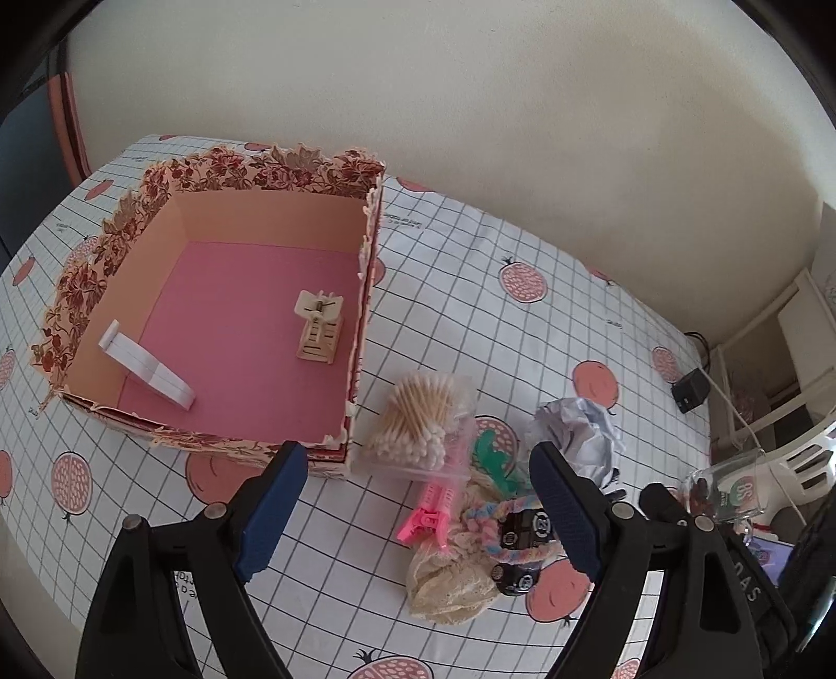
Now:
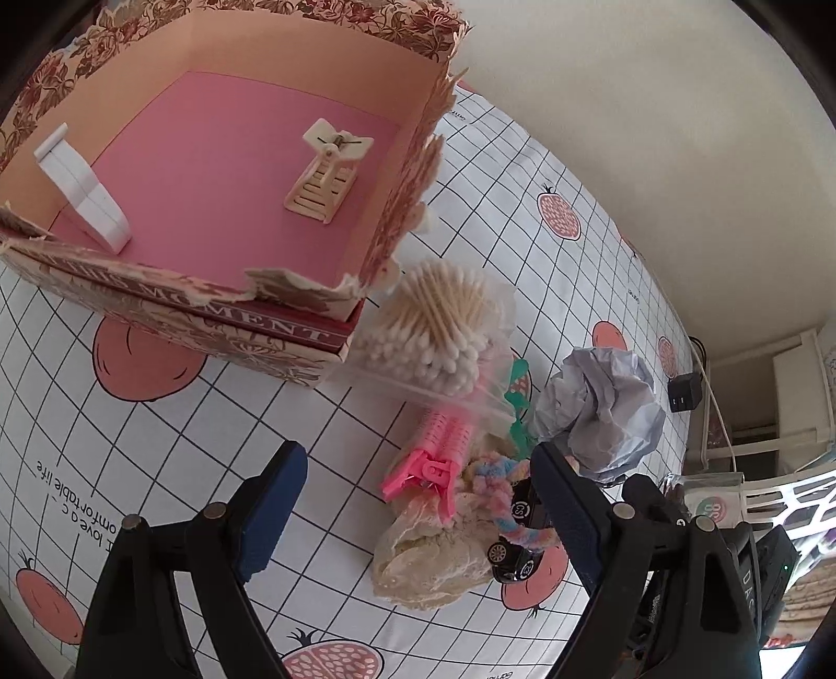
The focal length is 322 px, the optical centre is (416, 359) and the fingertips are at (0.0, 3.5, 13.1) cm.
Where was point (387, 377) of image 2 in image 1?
[391, 465]
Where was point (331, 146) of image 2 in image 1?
[315, 313]
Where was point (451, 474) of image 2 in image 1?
[439, 520]
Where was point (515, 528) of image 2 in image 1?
[499, 551]
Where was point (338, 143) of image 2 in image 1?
[320, 307]
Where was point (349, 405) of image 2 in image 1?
[373, 487]
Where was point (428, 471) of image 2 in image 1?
[425, 521]
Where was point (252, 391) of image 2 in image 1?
[306, 489]
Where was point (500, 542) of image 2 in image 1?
[498, 564]
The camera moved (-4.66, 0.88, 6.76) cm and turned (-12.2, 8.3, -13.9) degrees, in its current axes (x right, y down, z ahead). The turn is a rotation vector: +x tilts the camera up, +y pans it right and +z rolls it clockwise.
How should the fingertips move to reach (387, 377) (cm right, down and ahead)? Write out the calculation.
Match in image 1: (391, 465)
Lens distortion: small
Corrected for the turn = (391, 465) rotated by (12.2, -8.3, 13.9) degrees = (329, 381)
Disparity in x = 329 - 387 = -58 px
Pixels from centre = 329 - 416 = -87 px
Depth = (focal length * move right - pixels from centre * move ahead) / disparity = (322 * (-4.66) - (-87) * 6.76) / (-58) = (-1500.52 - (-588.12)) / (-58) = -912.4 / (-58) = 15.7 cm
Right of the camera = (x - centre x) * depth / focal length = (387 - 416) * 15.7 / 322 = -1.4 cm
Down from the camera = (y - centre y) * depth / focal length = (377 - 359) * 15.7 / 322 = 0.9 cm
From the fingertips = (right, down, depth) - fingertips = (-1.4, 0.9, 15.7) - (0.0, 3.5, 13.1) = (-1.4, -2.6, 2.6) cm
Between the fingers? no
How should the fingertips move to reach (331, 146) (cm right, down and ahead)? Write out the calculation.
Match in image 1: (315, 313)
Lens distortion: too large to triangulate
Estimated depth ~ 13.5 cm
Right of the camera ~ -4.4 cm
Down from the camera ~ -11.0 cm
From the fingertips = (right, down, depth) - fingertips = (-4.4, -11.0, 13.5) - (0.0, 3.5, 13.1) = (-4.4, -14.5, 0.4) cm
Between the fingers? no
